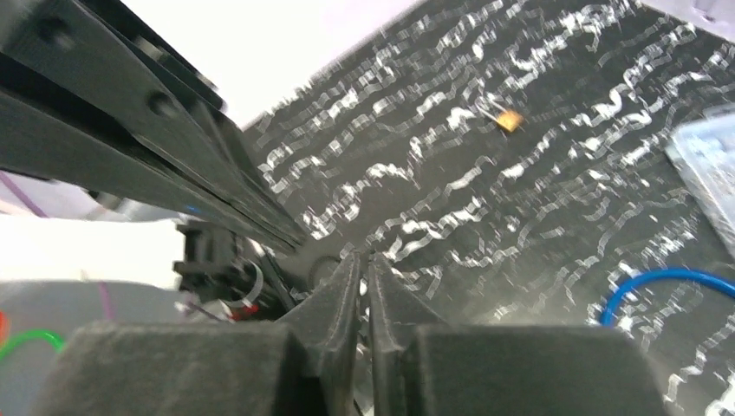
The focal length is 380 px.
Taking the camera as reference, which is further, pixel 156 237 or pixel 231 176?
pixel 156 237

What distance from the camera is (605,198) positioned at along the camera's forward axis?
46.8cm

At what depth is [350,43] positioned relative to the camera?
0.70 metres

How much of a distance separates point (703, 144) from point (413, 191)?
34.6 centimetres

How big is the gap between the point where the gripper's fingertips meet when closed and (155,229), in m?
0.34

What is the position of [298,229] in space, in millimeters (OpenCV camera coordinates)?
(-31, 8, 169)

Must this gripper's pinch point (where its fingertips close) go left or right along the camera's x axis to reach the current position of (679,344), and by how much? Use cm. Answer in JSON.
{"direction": "right", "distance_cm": 3.0}

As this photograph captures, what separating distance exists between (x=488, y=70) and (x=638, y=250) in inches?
13.45

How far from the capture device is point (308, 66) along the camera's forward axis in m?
0.69

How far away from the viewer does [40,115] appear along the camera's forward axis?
0.359ft

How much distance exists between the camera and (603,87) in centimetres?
53.8

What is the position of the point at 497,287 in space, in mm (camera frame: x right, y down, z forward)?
(157, 91, 454)

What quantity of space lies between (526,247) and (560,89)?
0.845ft

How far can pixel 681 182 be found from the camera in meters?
0.46

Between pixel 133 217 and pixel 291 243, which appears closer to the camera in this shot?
pixel 291 243

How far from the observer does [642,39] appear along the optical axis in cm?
55.8

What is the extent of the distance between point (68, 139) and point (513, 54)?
0.63m

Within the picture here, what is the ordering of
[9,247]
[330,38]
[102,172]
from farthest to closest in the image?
[330,38] > [9,247] > [102,172]

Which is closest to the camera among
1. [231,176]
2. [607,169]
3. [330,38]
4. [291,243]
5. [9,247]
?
[231,176]

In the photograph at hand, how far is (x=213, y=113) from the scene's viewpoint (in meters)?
0.17

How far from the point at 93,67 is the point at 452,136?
0.50 m

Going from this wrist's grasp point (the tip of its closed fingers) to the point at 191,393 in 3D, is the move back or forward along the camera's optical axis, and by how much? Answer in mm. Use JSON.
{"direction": "back", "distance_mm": 111}

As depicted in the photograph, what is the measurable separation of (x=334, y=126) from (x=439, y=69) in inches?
7.86

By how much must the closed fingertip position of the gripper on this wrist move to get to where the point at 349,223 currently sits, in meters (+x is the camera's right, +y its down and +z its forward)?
(-0.024, -0.003, 0.391)

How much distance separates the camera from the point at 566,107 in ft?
1.77

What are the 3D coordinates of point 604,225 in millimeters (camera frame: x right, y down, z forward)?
(289, 17, 455)
